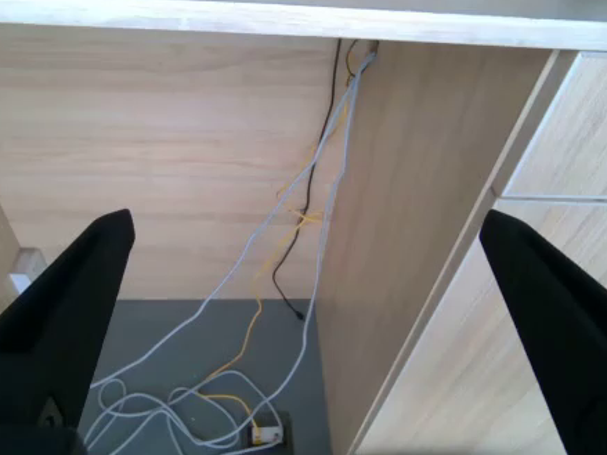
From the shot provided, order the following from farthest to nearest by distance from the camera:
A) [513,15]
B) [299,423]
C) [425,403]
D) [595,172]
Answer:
[299,423] > [425,403] > [595,172] > [513,15]

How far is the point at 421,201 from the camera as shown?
0.551m

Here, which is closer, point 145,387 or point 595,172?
point 595,172

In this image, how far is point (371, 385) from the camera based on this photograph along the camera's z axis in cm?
72.9

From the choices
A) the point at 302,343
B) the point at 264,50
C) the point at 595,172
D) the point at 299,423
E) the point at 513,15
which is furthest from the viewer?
the point at 302,343

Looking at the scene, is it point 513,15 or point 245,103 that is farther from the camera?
point 245,103

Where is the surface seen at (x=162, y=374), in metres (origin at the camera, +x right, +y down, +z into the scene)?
(-0.334, 0.352, 1.083)

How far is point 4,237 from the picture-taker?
38.06 inches

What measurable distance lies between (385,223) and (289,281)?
558mm

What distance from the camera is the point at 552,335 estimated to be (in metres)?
0.101

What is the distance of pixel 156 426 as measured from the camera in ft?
3.334

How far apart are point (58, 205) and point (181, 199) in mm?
265

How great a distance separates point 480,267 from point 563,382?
38.4 cm

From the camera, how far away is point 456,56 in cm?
48.4

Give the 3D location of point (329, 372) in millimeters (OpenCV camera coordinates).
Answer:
(60, 330, 1043)

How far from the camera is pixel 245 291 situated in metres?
1.214

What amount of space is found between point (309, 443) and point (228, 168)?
0.626 meters

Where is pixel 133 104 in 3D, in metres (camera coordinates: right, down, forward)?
(-0.307, -0.221, 0.837)

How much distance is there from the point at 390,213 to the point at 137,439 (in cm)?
76.9

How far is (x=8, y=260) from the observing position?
985 millimetres

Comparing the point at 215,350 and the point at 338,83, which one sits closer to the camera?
the point at 338,83

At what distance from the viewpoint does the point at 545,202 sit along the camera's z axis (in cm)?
40.3

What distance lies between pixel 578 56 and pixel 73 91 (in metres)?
0.775
